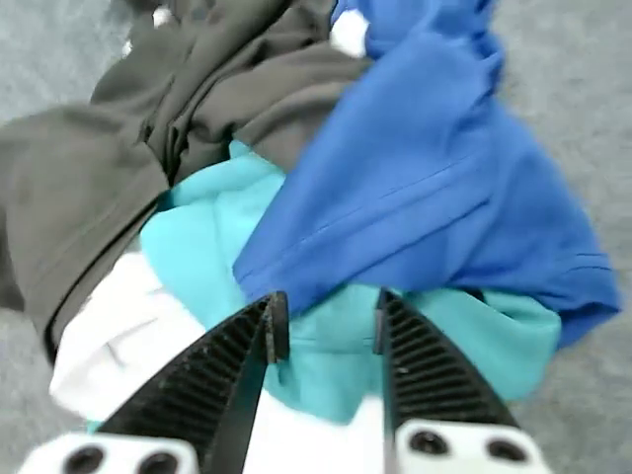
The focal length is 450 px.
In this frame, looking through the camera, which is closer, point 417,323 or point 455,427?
point 455,427

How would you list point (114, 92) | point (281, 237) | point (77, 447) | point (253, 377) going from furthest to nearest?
1. point (114, 92)
2. point (281, 237)
3. point (253, 377)
4. point (77, 447)

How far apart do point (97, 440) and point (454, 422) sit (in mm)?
62

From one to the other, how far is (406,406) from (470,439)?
0.014m

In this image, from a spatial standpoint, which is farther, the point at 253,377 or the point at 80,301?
the point at 80,301

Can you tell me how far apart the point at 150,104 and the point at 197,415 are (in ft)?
0.542

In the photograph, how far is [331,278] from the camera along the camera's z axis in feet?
0.541

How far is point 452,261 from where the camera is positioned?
175 millimetres

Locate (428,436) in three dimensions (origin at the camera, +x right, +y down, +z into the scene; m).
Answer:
(0.021, 0.035, 0.076)

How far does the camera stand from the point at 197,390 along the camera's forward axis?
0.299ft

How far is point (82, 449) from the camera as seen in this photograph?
0.072 meters

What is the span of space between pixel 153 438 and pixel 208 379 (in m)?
0.017

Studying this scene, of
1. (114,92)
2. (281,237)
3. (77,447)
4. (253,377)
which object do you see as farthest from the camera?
(114,92)

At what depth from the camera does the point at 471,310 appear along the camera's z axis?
17.6 cm

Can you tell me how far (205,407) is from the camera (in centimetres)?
8.7

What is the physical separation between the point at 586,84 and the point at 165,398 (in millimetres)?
254

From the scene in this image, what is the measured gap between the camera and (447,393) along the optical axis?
0.089m

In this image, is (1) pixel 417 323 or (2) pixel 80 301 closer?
(1) pixel 417 323

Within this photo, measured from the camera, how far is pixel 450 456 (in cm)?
7.2

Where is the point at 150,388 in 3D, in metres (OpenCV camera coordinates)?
(-0.031, 0.032, 0.090)

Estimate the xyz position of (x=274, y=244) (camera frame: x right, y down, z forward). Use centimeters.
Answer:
(-1.1, 0.5, 16.3)

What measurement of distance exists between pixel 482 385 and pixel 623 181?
20.1cm

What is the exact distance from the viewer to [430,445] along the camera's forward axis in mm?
75
